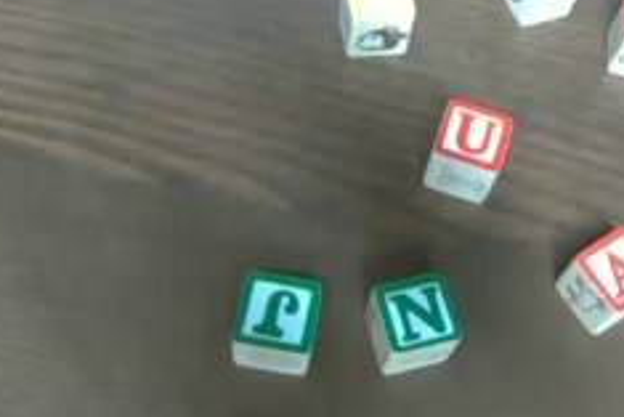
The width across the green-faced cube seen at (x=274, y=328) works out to 1.2 in.
